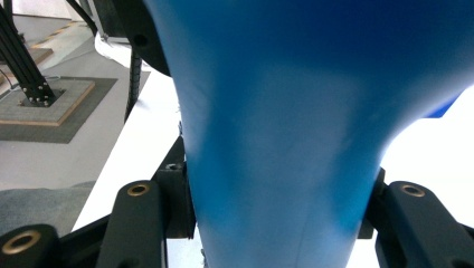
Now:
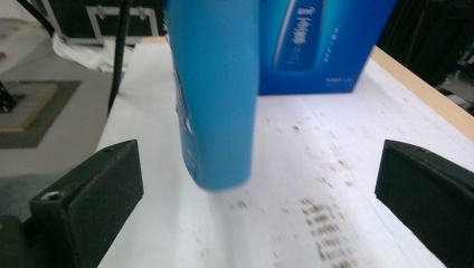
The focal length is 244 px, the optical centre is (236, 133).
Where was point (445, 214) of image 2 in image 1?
on the gripper
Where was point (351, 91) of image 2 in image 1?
[440, 114]
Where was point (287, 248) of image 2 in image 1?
out of view
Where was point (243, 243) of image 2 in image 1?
out of view
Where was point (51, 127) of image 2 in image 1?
[85, 124]
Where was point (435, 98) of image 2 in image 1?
out of view
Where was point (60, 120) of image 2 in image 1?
[94, 116]
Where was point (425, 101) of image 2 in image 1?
out of view
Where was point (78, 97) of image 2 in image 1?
[113, 95]
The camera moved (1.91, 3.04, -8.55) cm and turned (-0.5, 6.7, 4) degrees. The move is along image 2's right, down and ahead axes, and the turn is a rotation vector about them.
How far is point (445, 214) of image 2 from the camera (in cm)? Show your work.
In image 1: it moves with the camera, so can't triangulate
Estimated depth ≈ 6.5 cm
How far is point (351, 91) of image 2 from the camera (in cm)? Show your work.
In image 1: (440, 114)
Lens distortion: small
With the camera's turn undone = (440, 114) rotated by (0.5, -6.7, -4) degrees = (394, 101)
Disparity in x = 394 - 351 = 43 px
Pixels from centre = 394 - 236 = 158 px
Depth = (focal length × move right - pixels from centre × move ahead) / disparity = (244 × 1.91 - 158 × (-8.55)) / 43 = (466.04 - (-1350.9)) / 43 = 1816.94 / 43 = 42.3 cm
